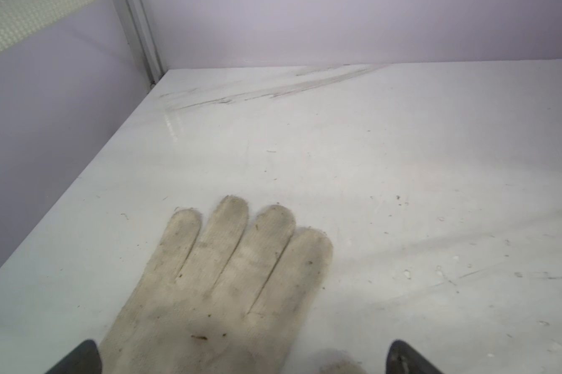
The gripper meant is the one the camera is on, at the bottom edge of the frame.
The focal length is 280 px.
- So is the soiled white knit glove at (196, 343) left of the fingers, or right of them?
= left
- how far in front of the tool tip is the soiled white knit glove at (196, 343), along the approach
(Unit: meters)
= 0.047
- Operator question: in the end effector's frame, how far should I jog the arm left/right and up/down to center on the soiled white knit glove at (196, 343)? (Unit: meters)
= left by 0.027 and down by 0.053
